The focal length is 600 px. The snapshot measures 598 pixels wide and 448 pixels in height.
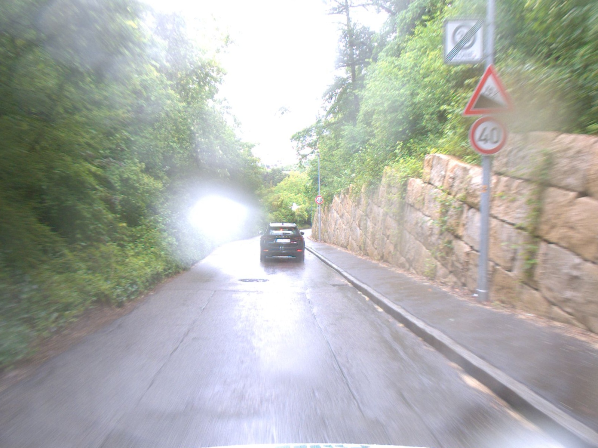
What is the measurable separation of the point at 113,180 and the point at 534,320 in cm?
963

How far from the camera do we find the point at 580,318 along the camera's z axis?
24.3 ft

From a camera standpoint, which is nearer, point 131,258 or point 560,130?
point 560,130

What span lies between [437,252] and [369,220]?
10454mm

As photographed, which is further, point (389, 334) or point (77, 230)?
point (77, 230)

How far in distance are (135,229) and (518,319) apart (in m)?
9.10

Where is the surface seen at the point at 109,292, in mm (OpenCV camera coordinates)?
(-3254, 1126, 10342)

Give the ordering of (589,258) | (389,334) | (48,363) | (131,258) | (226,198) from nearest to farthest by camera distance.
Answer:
1. (48,363)
2. (589,258)
3. (389,334)
4. (131,258)
5. (226,198)

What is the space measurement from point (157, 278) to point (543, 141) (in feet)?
30.5

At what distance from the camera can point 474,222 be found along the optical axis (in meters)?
11.7

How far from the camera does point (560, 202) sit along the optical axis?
8.31 metres

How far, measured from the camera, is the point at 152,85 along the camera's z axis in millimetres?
17123

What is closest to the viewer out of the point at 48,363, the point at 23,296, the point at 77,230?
the point at 48,363

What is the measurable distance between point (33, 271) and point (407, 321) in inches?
224

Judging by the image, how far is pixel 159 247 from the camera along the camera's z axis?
15243 millimetres

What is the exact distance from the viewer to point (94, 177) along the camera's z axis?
14113 mm

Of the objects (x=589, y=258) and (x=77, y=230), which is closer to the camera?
(x=589, y=258)

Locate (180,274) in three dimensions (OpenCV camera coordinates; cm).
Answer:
(-343, 140, 1746)

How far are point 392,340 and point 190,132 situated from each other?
1329 centimetres

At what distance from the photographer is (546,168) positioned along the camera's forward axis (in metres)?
8.82

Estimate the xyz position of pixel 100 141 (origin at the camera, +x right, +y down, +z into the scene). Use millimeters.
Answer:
(-4555, -1798, 13778)

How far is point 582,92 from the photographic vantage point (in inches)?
381

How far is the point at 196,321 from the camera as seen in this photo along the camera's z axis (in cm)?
949
